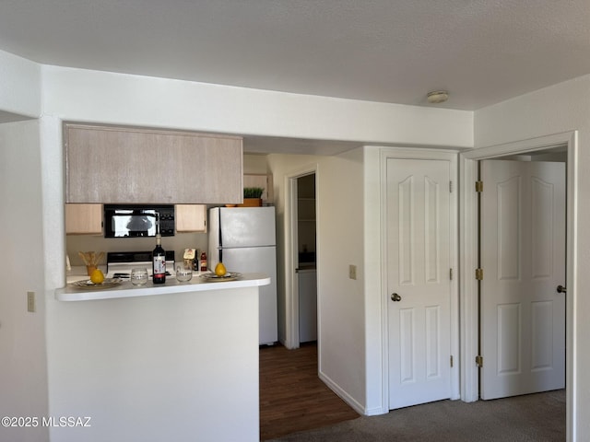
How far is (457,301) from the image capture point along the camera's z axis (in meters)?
3.47

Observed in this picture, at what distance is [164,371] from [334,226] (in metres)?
1.82

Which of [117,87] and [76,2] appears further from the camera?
[117,87]

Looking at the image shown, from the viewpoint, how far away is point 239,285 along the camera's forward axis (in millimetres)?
2514

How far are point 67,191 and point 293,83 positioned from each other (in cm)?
144

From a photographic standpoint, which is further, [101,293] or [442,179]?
[442,179]

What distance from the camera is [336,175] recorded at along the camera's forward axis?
11.8ft

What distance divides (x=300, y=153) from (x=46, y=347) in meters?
2.20

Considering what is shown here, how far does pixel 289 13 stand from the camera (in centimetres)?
166

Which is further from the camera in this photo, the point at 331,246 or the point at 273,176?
the point at 273,176

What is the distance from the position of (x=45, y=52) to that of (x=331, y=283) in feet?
8.79

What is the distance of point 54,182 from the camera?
7.48 feet

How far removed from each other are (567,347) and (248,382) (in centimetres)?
197

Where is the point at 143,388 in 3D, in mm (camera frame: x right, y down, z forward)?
(-899, 992, 2494)

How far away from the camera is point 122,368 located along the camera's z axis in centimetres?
245

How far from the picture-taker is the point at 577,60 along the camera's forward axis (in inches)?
86.5

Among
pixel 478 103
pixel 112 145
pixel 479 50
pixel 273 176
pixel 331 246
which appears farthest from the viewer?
pixel 273 176

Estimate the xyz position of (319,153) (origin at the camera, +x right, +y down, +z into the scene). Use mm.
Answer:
(201, -559, 3469)

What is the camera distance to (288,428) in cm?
305

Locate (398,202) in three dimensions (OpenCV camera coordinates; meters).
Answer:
(0.81, -0.15, 3.28)

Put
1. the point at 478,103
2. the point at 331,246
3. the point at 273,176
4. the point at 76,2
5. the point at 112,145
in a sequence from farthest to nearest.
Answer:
1. the point at 273,176
2. the point at 331,246
3. the point at 478,103
4. the point at 112,145
5. the point at 76,2

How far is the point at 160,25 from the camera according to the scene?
5.79 feet

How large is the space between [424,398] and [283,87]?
264 centimetres
